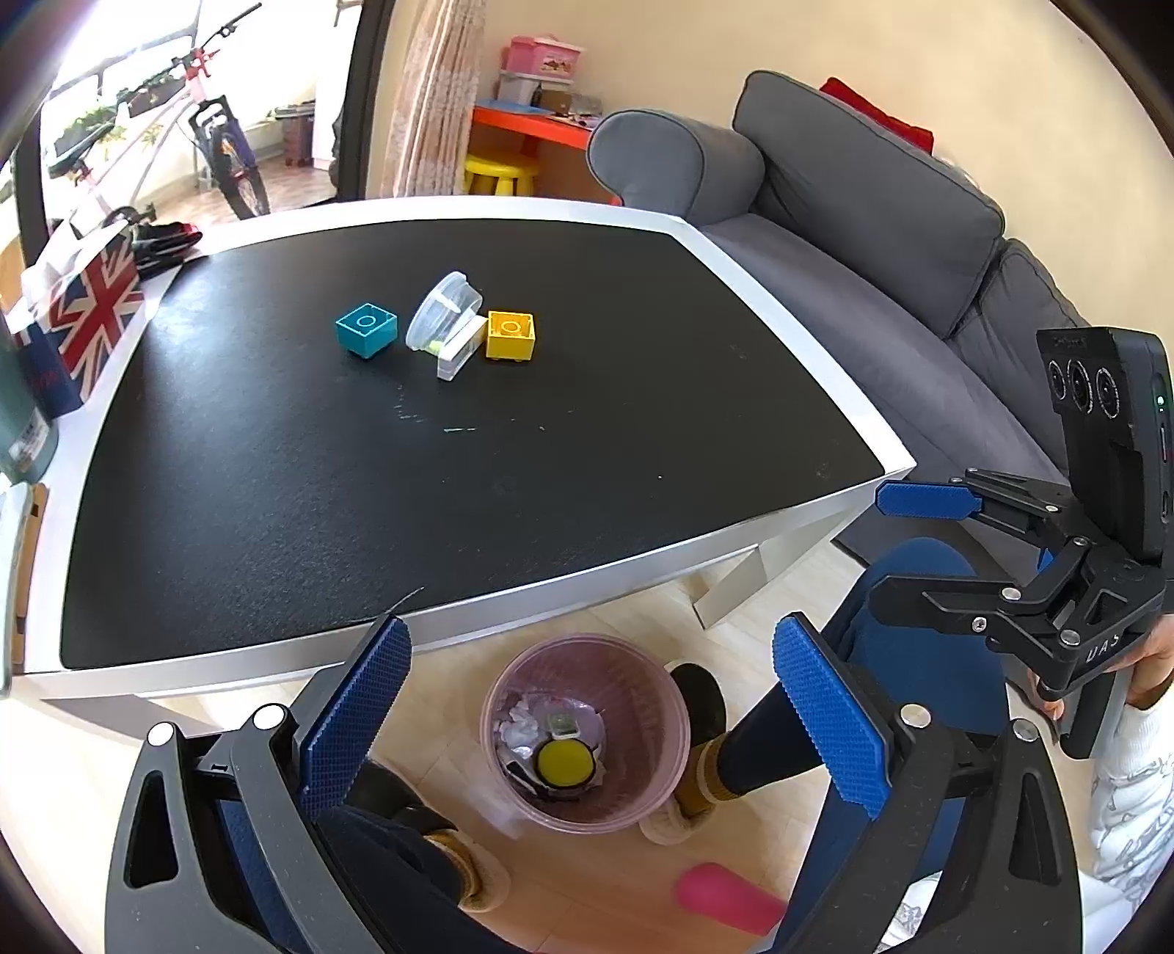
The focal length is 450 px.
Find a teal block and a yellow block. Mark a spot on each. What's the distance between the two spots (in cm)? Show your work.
Teal block: at (365, 329), depth ≈ 25.7 cm
Yellow block: at (511, 335), depth ≈ 28.7 cm
Gap across the image ≈ 9.5 cm
Depth gap = 28.7 - 25.7 = 3.0 cm
Distance = √(gap across the image² + depth gap²) = √(9.5² + 3.0²) = 10.0 cm
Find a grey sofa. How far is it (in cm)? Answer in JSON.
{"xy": [844, 243], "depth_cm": 88.8}
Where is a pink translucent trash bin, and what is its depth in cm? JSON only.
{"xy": [654, 705], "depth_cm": 46.8}
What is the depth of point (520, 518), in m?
0.231
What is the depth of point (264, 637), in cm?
15.6
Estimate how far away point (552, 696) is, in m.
0.581
